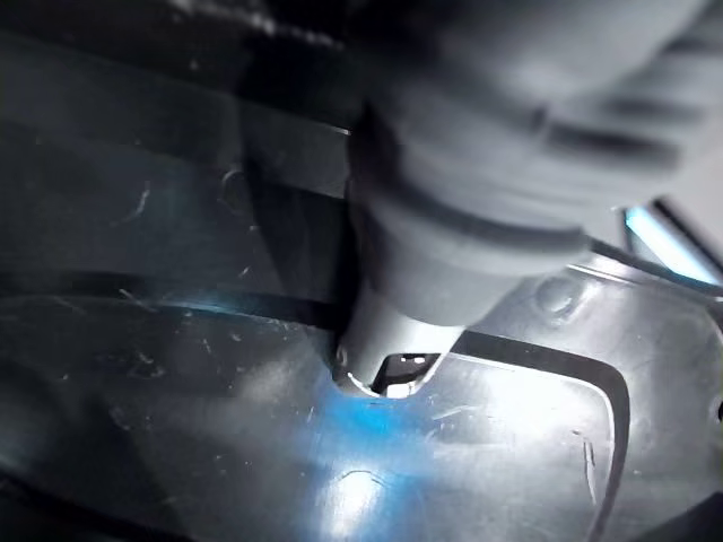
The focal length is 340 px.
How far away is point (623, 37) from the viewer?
91mm

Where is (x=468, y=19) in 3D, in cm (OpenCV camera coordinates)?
(2.8, -7.4, 9.8)

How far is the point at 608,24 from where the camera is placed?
0.088m

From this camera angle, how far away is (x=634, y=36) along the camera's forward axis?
0.297 feet

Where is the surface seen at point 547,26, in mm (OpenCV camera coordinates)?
(47, -68, 91)

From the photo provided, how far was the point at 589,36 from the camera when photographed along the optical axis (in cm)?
9.1

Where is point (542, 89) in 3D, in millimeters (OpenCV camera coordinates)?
(52, -57, 103)

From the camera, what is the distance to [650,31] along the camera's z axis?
0.089 m

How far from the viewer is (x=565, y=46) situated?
94 mm

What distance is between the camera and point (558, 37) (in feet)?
0.303

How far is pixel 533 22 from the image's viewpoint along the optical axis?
9.2cm

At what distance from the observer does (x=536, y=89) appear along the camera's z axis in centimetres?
10.3
